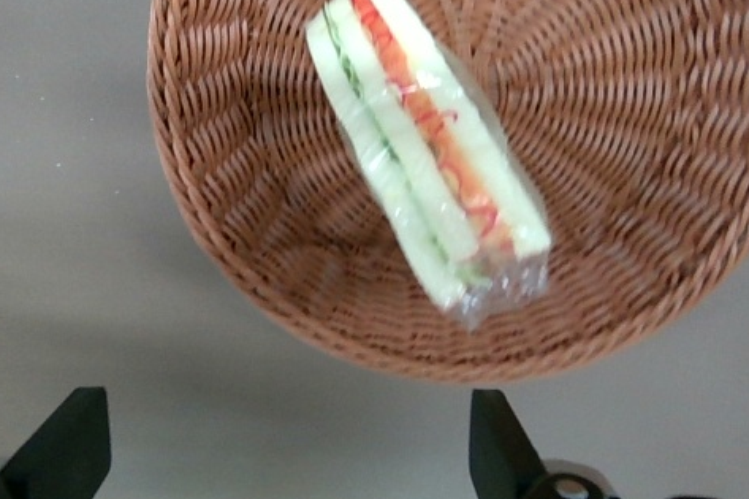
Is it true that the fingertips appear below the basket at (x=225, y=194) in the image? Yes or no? Yes.
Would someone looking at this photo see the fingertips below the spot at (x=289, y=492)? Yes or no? No.
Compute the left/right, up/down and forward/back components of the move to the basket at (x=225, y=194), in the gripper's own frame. Left 45 mm / up 31 mm / forward 154 mm.
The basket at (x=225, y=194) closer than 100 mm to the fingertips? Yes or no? No.
